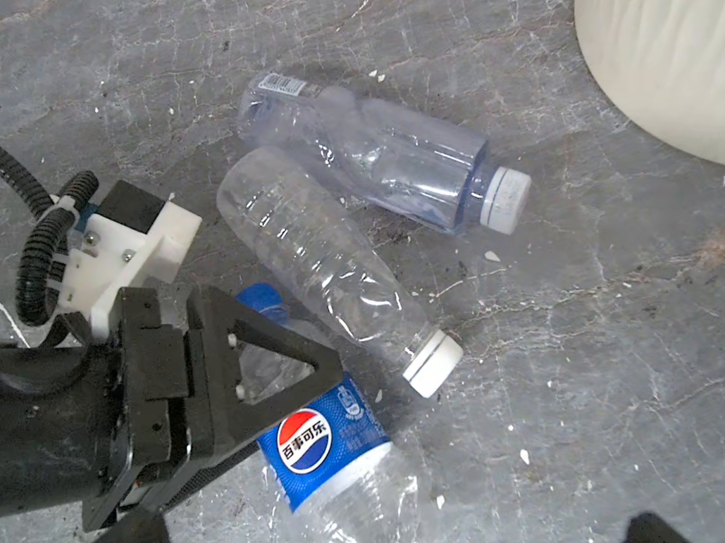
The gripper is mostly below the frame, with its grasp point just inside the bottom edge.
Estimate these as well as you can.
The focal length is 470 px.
Approach-axis distance from fingertips to the blue label located at <327, 433>, please.
A. 21 centimetres
B. 10 centimetres
=> B
How far left or right should I steer the arm to line up with the blue label located at <327, 433>?
A. left by 3 centimetres
B. right by 3 centimetres
=> A
